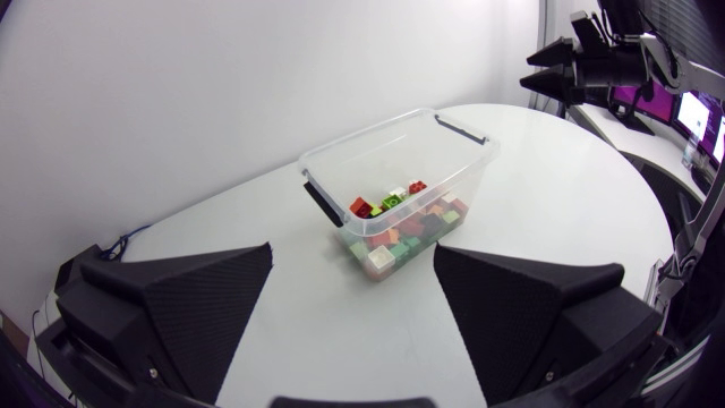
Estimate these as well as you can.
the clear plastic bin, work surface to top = 17.7 centimetres
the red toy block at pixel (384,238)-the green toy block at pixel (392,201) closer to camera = the red toy block
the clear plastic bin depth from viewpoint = 51.9 centimetres
